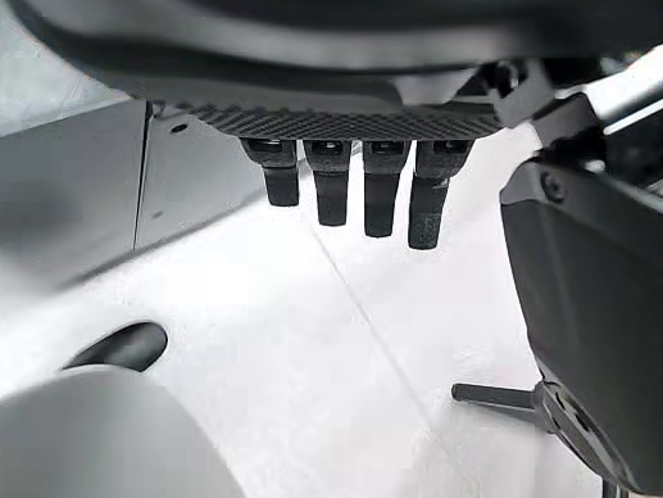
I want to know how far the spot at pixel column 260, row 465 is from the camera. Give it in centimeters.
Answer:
Roughly 54.5cm from the viewpoint.
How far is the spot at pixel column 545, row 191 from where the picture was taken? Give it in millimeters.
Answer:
63mm or so.
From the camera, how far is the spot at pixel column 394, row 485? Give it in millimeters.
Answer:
Depth: 624mm.
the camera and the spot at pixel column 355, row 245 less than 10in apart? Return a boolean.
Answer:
false
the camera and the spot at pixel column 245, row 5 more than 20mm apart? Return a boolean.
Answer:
true
